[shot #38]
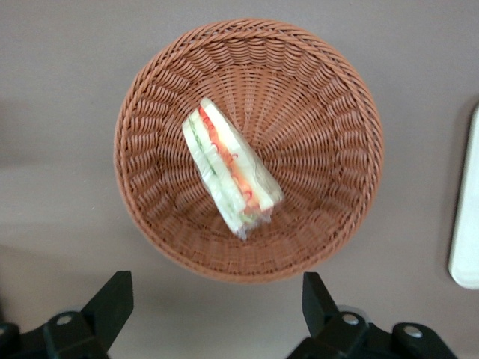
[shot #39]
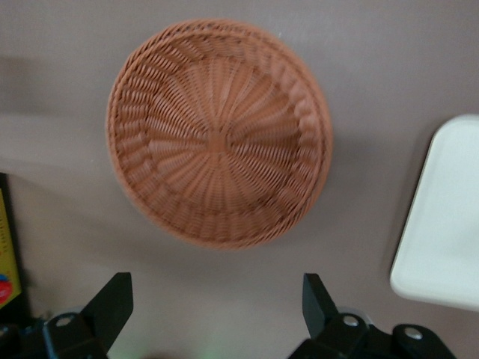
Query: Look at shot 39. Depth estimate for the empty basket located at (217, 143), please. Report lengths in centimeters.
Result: I'd estimate 41.6 cm.
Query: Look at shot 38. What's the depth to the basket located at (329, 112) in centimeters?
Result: The basket located at (329, 112) sits about 33.9 cm away.
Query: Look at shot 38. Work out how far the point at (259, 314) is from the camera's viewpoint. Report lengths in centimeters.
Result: About 43.7 cm.
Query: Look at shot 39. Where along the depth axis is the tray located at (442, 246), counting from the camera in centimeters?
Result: Around 40.8 cm.
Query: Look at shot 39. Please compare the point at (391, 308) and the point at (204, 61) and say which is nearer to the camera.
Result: I'd say the point at (204, 61).
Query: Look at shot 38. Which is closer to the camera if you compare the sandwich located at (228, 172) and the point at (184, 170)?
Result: The sandwich located at (228, 172), by the look of it.
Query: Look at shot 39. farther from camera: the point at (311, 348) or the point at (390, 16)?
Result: Looks like the point at (390, 16).
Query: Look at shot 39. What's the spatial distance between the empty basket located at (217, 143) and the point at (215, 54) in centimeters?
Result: That's roughly 11.7 cm.
